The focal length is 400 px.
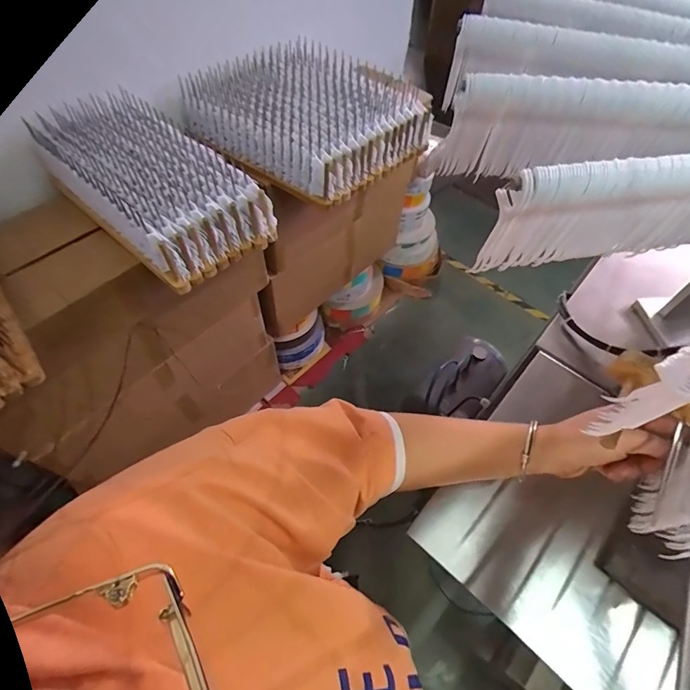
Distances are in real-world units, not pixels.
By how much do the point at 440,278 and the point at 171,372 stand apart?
1.238m

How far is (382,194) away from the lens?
1332 millimetres

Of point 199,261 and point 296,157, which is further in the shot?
point 296,157

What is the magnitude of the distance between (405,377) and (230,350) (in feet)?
2.696

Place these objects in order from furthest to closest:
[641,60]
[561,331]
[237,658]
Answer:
[561,331], [641,60], [237,658]

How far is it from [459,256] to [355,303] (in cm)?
70.3

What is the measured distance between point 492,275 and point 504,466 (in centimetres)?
166.5

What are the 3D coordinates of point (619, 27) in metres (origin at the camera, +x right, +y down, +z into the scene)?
(0.241, -0.279, 0.348)

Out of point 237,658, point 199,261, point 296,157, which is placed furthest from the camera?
point 296,157

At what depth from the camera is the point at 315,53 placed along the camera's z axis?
106.3 centimetres

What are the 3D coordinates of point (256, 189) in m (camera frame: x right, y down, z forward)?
(-0.168, -0.294, 0.747)

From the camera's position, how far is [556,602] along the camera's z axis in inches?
14.33

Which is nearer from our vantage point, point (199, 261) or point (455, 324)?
point (199, 261)

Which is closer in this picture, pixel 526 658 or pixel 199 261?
pixel 199 261

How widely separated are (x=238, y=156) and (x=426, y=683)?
60.21 inches

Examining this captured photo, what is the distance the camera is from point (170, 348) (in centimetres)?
96.9

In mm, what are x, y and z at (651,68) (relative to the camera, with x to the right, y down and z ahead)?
(235, -212, 303)

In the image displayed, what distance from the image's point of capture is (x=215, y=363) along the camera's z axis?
1.163 metres

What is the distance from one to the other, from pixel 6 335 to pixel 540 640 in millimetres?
785

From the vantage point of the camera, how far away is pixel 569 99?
252mm

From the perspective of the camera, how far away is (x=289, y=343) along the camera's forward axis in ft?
4.982

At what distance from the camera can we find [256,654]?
196mm

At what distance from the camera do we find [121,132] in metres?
0.766
